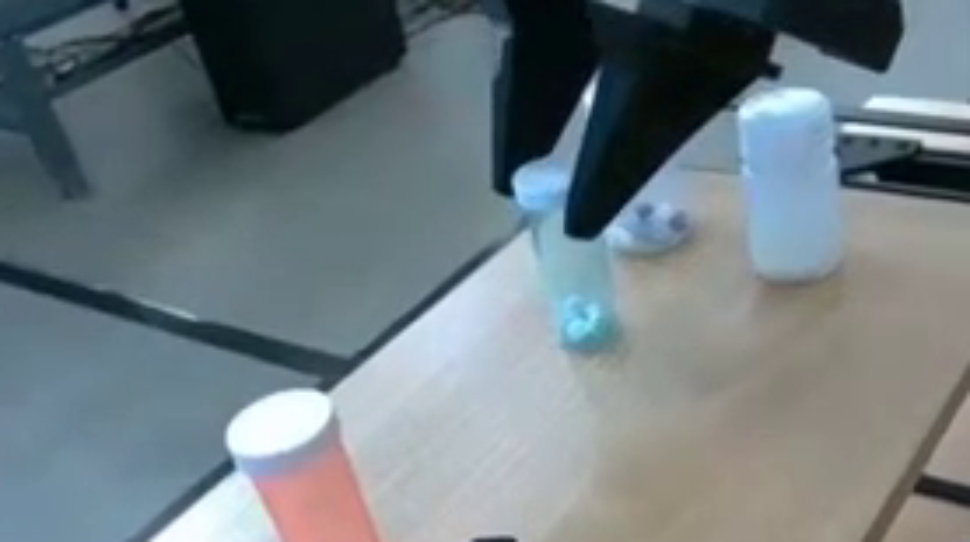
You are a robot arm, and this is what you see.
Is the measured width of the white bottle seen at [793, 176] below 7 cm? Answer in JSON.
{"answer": true}
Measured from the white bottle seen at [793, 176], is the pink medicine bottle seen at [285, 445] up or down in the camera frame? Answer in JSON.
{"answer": "down"}
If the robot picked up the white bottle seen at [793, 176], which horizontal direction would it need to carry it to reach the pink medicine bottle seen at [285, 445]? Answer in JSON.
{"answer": "left"}
